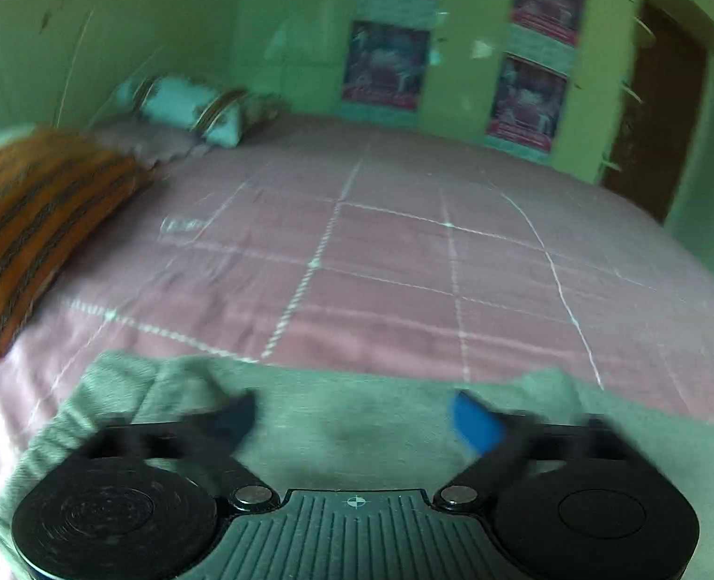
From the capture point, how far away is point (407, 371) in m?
0.257

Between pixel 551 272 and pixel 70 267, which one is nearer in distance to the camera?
pixel 70 267

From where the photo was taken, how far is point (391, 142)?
91.7cm

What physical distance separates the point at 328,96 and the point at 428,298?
1631mm

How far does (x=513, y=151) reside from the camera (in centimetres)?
166.9

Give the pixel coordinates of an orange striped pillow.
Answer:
(33, 211)

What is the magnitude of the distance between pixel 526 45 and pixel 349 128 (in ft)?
3.915

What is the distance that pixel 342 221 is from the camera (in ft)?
1.468

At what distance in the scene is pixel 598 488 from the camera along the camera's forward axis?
0.174 ft

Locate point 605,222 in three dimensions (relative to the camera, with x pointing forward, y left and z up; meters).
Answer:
(0.722, -0.625, 0.180)

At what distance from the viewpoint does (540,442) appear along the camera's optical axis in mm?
78

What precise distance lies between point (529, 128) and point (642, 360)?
5.560ft

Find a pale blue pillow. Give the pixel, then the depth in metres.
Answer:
(188, 108), 0.648 metres

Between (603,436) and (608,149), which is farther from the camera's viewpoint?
(608,149)

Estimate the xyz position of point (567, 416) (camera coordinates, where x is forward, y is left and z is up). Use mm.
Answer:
(210, -153, -89)

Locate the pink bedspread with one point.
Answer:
[380,267]

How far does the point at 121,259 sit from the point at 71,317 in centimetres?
10.1

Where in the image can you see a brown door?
[651, 113]

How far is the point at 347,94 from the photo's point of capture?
1.603 m

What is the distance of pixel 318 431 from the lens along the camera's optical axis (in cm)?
19.1

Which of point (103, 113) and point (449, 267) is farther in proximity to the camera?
point (103, 113)
